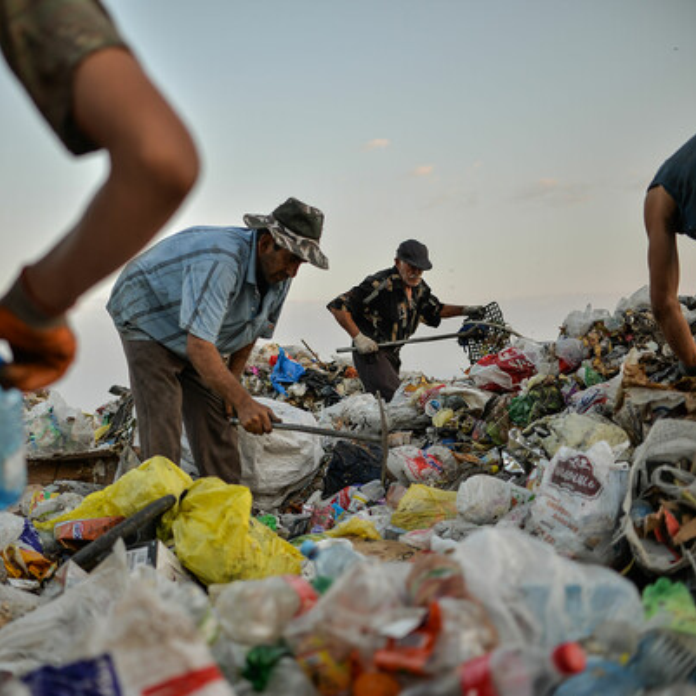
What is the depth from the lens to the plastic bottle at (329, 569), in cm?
174.5
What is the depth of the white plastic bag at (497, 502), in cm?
296.5
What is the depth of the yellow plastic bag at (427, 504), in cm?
328.9
